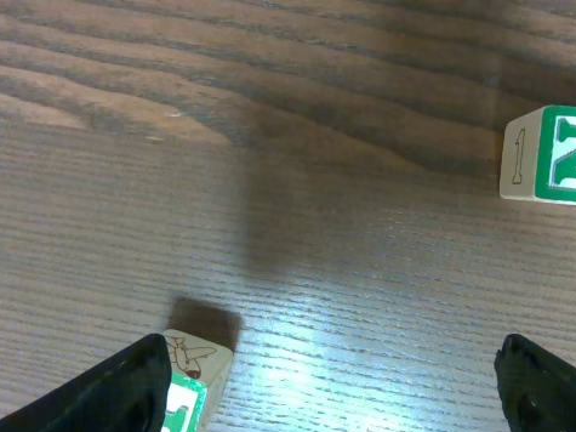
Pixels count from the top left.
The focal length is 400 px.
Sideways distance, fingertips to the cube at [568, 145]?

2.9 in to the right to line up with the cube at [568, 145].

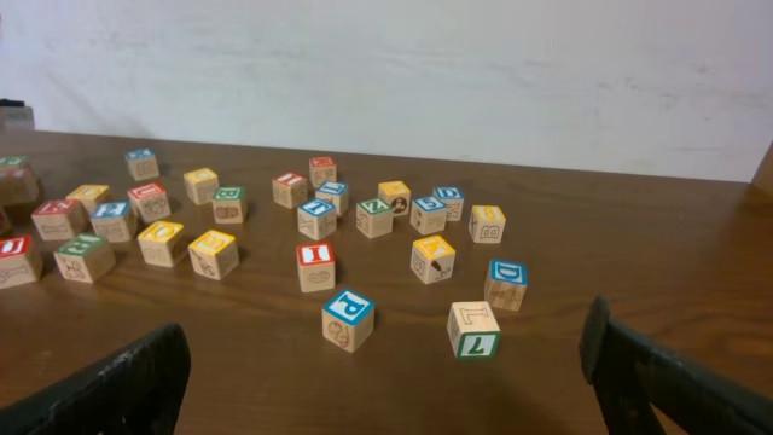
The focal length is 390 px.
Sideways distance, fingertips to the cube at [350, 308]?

1.0 in to the left to line up with the cube at [350, 308].

